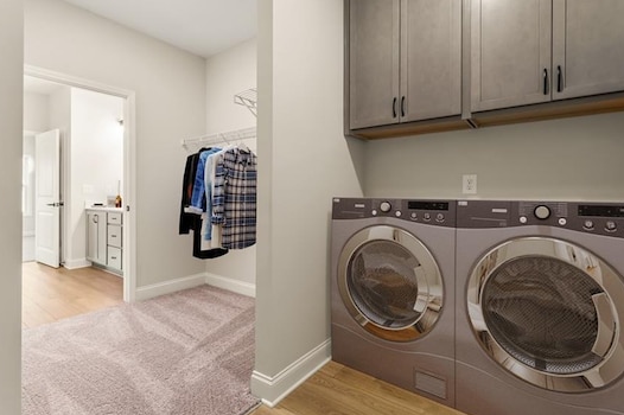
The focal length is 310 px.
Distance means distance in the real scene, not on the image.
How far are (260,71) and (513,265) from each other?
148 cm

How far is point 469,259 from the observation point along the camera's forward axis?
1.40m

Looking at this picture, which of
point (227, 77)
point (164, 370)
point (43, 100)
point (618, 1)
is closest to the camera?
point (618, 1)

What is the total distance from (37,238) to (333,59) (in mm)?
5410

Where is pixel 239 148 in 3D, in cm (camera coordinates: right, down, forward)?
(-57, -47, 247)

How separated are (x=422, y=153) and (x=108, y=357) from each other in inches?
94.8

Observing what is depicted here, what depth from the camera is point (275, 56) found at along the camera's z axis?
1.51 m

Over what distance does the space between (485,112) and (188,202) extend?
2.35 meters

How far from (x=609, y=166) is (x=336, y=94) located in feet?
4.98

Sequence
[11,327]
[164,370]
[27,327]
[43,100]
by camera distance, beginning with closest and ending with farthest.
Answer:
[11,327] → [164,370] → [27,327] → [43,100]

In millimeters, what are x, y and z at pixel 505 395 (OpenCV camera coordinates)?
(840, 808, 1329)

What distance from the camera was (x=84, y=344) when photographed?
2.21 m

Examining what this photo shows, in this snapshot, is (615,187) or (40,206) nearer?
(615,187)

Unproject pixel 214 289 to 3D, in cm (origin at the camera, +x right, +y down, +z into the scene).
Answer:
(-104, 88, 340)

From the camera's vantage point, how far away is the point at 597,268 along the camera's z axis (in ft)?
3.65

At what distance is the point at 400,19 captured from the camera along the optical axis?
5.76ft

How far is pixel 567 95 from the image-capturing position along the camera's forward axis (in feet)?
4.35

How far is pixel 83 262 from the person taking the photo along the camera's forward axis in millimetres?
4499

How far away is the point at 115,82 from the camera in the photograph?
2.86m

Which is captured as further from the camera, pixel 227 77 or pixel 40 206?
pixel 40 206

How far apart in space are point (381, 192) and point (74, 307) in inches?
115

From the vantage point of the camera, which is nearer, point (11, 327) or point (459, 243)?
point (11, 327)

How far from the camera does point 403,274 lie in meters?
1.62
